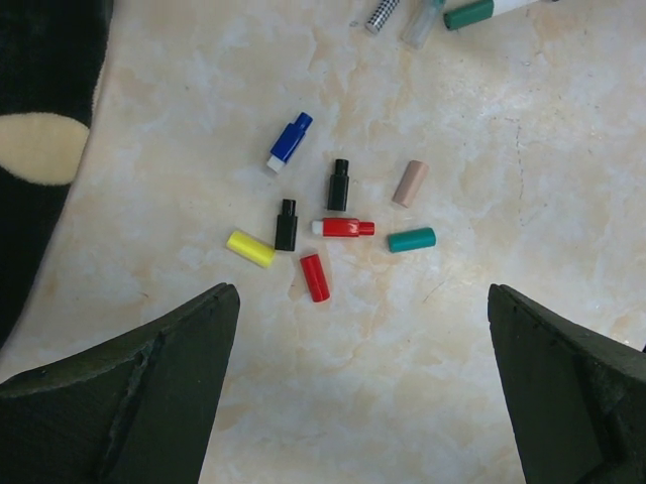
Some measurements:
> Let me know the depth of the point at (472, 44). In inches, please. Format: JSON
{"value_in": 11.1}
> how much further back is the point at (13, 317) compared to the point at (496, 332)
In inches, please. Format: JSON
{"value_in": 5.9}
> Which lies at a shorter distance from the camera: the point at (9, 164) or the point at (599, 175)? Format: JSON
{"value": "point at (9, 164)"}
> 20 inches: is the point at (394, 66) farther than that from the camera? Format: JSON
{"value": false}
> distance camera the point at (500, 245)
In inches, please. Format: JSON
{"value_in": 11.5}
